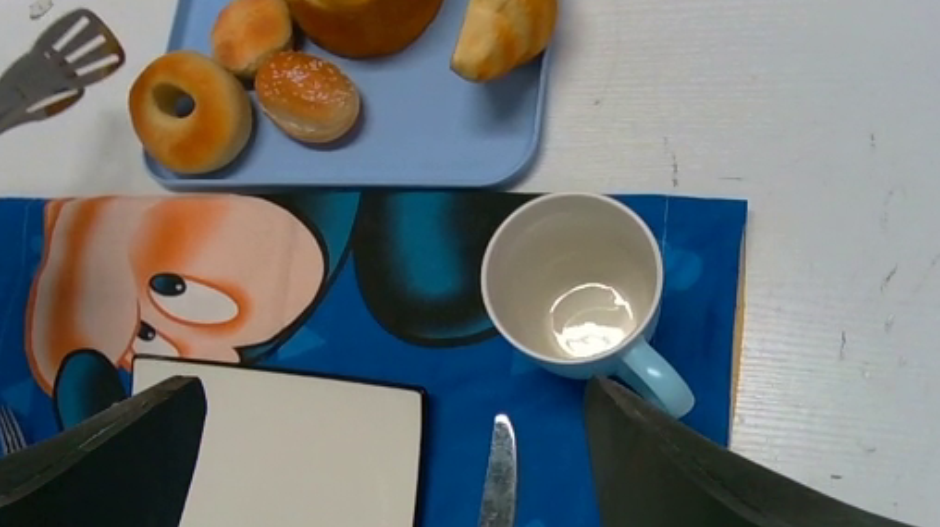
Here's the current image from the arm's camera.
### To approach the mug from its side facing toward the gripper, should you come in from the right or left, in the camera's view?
left

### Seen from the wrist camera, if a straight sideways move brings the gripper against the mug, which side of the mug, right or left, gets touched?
left

